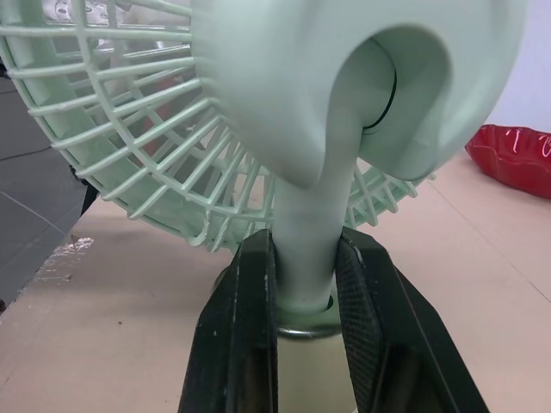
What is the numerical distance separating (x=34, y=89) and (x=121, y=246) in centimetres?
21.8

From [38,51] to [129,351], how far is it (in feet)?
0.545

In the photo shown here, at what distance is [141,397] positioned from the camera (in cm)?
16.7

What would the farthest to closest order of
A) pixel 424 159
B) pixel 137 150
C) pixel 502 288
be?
pixel 502 288 → pixel 137 150 → pixel 424 159

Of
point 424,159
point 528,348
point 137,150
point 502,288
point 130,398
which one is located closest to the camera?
point 424,159

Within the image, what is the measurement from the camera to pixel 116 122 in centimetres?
7.7

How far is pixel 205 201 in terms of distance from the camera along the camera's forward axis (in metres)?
0.091

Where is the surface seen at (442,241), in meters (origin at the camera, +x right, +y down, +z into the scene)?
(0.156, 0.032, 0.318)

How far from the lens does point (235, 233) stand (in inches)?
4.01

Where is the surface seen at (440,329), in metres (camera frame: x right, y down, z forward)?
(0.030, 0.022, 0.062)

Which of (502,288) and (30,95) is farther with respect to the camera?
(502,288)

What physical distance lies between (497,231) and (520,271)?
6.5cm

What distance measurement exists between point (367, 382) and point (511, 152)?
2.011 feet

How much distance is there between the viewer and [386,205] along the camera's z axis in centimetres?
11.1

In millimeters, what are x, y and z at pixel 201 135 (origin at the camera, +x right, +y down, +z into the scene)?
(-19, -18, 83)

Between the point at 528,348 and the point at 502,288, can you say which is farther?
the point at 502,288

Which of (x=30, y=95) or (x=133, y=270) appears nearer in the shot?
(x=30, y=95)

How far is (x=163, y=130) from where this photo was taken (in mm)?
81

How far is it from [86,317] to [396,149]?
0.218 m

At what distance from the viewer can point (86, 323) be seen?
0.671ft

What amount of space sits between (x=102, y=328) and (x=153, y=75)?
0.587 ft

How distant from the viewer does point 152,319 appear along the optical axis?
21.0cm

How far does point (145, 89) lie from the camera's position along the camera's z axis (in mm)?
82
